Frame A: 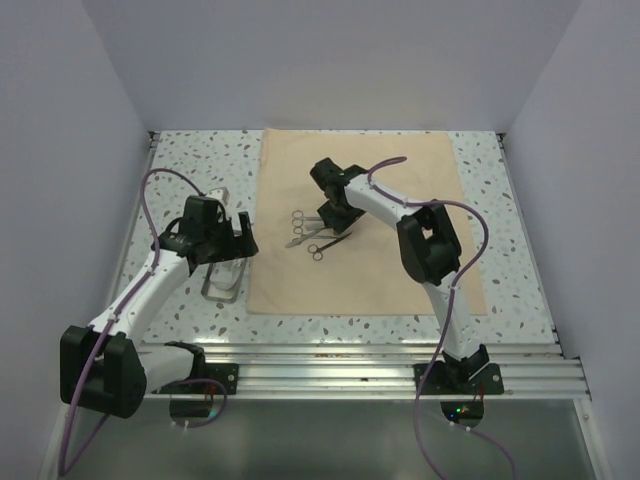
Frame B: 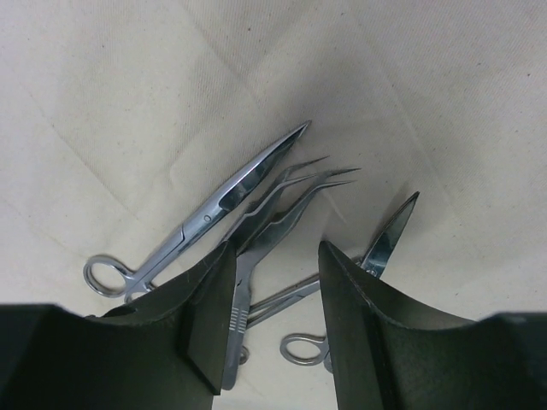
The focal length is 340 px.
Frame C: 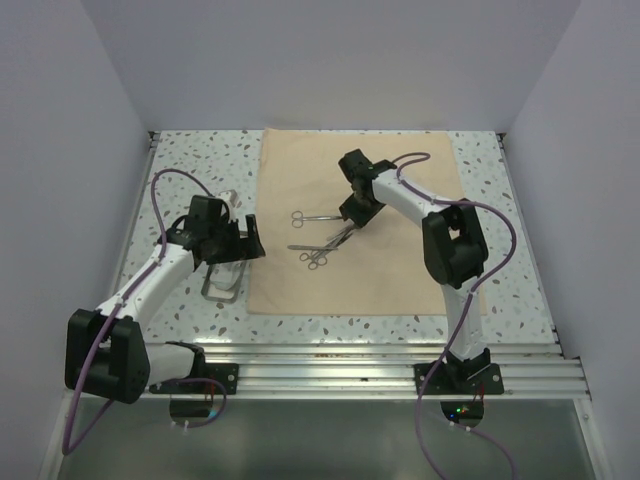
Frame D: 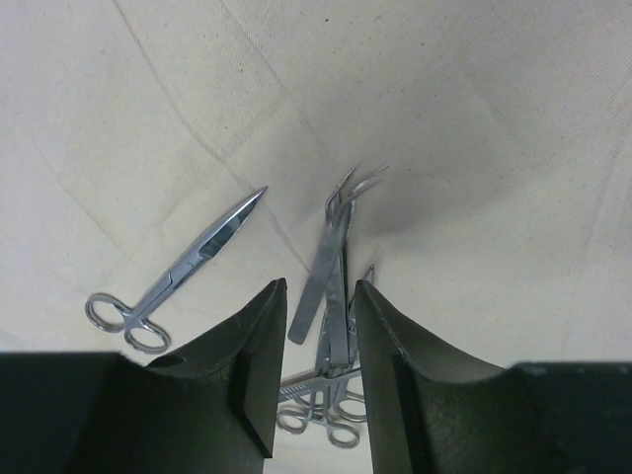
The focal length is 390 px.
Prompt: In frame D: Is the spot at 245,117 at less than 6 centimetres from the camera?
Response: No.

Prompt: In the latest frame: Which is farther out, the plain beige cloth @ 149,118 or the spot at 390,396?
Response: The plain beige cloth @ 149,118.

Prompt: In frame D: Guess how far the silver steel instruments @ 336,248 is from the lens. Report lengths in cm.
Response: 16.9 centimetres.

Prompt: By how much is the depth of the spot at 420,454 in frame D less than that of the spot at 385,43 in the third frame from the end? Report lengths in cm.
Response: 3.6 centimetres.

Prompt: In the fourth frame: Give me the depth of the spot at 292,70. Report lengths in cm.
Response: 12.8 centimetres.

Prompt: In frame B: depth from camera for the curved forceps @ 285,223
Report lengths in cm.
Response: 14.3 centimetres.

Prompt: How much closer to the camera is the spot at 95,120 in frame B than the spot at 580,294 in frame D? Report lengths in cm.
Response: 2.6 centimetres.

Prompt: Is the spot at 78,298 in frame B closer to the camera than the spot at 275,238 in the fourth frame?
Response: No.

